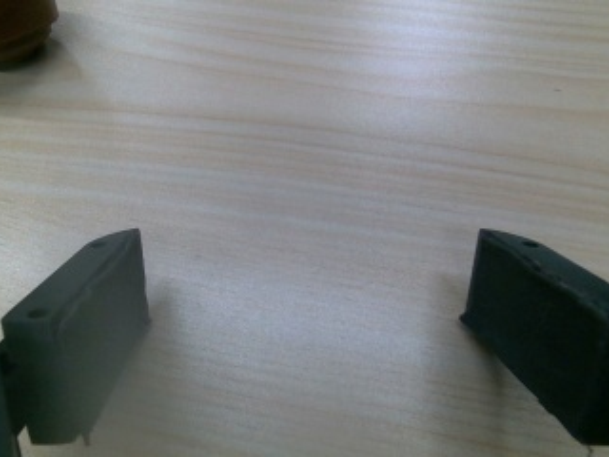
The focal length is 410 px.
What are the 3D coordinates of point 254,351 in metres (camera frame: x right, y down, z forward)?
(-0.013, 0.030, 0.101)

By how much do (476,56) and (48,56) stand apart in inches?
6.26

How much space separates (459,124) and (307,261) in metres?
0.072

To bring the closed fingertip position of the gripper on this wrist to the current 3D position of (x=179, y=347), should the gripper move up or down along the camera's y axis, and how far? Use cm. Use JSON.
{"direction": "down", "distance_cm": 2.1}

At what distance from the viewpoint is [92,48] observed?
0.148 metres

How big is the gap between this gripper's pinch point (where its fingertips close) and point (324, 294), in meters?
0.011

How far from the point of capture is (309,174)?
12.7 cm

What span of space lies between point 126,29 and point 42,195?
0.254 feet

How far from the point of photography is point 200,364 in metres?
0.098

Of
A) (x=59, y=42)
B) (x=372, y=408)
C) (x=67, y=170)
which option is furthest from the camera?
(x=59, y=42)

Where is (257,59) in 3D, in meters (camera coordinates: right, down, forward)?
(-0.017, -0.062, 0.150)

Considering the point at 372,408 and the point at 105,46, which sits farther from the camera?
the point at 105,46

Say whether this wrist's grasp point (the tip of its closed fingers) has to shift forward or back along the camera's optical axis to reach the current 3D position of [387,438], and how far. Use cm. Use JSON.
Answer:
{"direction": "back", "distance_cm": 1.9}

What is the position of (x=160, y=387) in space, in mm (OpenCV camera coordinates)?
(-34, 38, 95)

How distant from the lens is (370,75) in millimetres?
150

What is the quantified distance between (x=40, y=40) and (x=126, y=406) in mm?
129

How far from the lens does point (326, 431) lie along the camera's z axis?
3.68 inches

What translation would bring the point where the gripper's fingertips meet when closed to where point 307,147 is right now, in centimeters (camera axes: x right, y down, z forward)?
(0.1, -3.4, 2.0)

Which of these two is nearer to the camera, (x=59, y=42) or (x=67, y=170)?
(x=67, y=170)

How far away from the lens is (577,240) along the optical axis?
0.123 metres

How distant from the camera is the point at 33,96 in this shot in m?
0.135

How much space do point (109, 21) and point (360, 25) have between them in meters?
0.099

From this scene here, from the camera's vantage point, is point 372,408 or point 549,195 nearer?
point 372,408

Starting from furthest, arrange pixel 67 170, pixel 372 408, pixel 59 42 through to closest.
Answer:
pixel 59 42 > pixel 67 170 > pixel 372 408

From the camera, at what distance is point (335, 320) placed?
106 millimetres

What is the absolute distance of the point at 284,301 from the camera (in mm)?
107

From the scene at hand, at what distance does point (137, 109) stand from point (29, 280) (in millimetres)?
65
